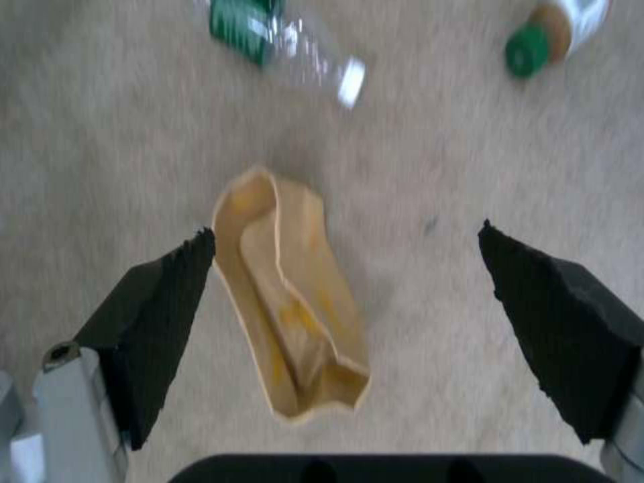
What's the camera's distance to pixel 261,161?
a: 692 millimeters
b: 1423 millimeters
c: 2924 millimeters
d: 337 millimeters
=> d
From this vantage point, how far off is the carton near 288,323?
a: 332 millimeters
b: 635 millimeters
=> a
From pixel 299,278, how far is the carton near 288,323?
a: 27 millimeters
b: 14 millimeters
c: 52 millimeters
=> c
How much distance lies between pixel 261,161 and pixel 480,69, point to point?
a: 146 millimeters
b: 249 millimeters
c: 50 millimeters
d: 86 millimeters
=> b
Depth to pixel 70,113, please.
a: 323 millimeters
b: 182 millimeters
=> a
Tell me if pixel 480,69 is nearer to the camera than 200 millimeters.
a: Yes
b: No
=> b
